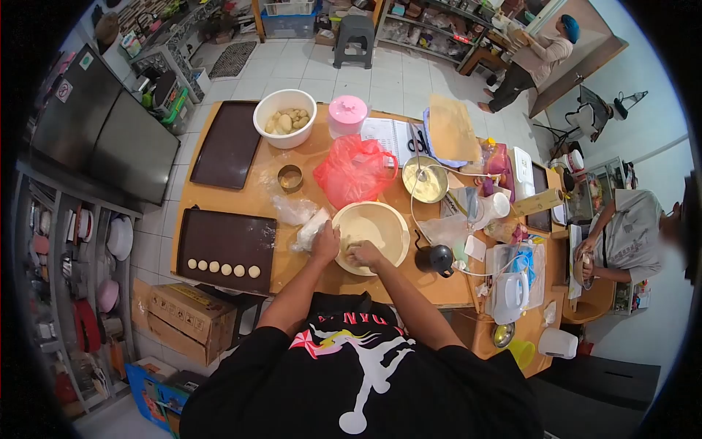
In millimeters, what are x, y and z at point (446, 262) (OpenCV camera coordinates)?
(269, 104, 632)

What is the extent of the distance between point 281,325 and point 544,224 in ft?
4.181

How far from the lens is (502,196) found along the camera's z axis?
0.675 metres

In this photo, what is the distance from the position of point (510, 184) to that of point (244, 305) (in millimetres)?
1323

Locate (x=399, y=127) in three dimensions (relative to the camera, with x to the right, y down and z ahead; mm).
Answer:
(169, -393, 807)

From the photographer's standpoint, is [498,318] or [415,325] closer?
[415,325]

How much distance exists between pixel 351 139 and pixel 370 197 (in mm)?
195

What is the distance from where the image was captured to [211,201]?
665mm

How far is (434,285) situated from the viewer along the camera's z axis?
740mm

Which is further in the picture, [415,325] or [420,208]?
[420,208]

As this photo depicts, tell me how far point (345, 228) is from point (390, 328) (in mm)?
392

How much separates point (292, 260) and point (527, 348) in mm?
968

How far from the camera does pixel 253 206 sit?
2.264ft

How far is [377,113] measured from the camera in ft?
2.674

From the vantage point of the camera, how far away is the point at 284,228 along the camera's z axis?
27.50 inches

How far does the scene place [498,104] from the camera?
6.002 feet

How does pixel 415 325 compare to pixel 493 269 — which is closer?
pixel 415 325

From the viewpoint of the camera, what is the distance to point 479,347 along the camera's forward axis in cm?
70.0

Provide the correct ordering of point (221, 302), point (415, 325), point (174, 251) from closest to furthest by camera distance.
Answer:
point (415, 325), point (174, 251), point (221, 302)

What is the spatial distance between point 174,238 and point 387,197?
79.4 centimetres

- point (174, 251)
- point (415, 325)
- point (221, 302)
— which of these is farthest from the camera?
point (221, 302)

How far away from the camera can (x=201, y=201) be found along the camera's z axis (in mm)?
661

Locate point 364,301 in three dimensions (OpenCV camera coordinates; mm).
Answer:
(20, 167, 493)
